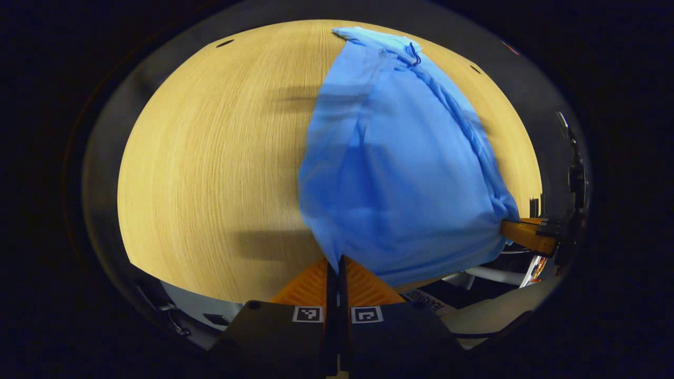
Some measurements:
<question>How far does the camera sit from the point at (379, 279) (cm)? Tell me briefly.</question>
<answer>The depth of the point at (379, 279) is 10.5 cm.</answer>
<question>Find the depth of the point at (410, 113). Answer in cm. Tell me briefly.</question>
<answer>The distance between the lens and the point at (410, 113) is 17.0 cm.</answer>
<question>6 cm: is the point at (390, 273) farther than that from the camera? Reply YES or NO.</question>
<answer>YES</answer>
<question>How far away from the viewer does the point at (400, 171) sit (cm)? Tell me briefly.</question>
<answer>The range from the camera to the point at (400, 171) is 15.7 cm.</answer>
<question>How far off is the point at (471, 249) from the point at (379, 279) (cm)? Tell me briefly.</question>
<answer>The estimated distance from the point at (471, 249) to the point at (379, 279) is 15.0 cm.</answer>
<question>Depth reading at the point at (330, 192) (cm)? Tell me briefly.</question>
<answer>From the lens, the point at (330, 192) is about 14.7 cm away.</answer>
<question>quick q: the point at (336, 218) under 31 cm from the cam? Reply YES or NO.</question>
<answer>YES</answer>
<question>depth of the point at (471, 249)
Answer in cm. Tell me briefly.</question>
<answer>The estimated depth of the point at (471, 249) from the camera is 15.5 cm.</answer>
